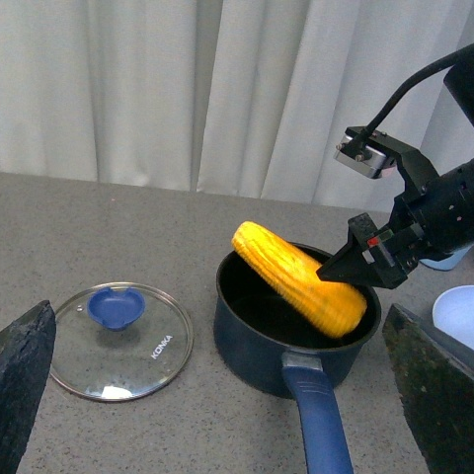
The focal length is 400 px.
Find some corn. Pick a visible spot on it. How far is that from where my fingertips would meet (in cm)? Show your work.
Where the fingertips would meet: at (220, 314), depth: about 10.2 cm
Corn: at (333, 306), depth: about 38.1 cm
Ahead = object depth - fingertip depth = 38.1 - 10.2 = 27.9 cm
Right of the fingertips: about 13.8 cm
Down from the fingertips: about 4.3 cm
Total distance = sqrt(ahead^2 + right^2 + down^2) = sqrt(27.9^2 + 13.8^2 + 4.3^2) = 31.4 cm
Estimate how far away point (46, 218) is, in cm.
65.6
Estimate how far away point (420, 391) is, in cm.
8.5
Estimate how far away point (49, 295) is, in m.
0.504
